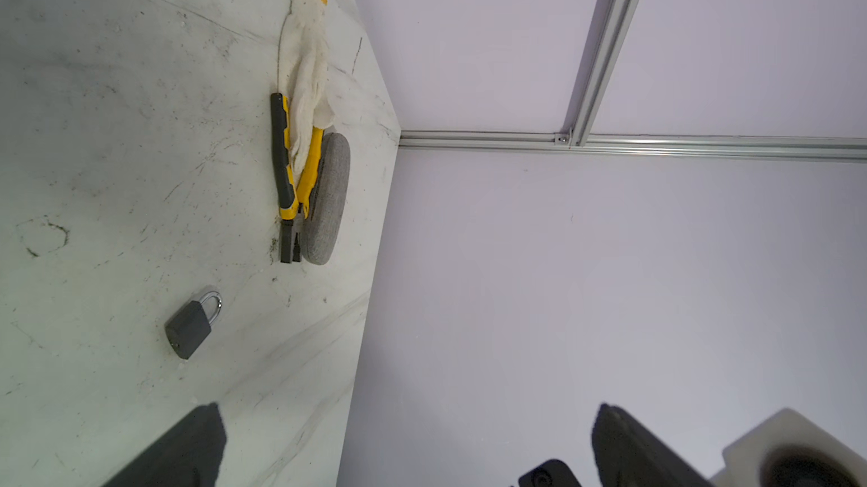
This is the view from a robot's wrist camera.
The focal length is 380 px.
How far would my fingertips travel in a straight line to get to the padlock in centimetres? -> Something like 26.6cm.
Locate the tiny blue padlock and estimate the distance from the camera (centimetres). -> The camera can't see the tiny blue padlock from here.
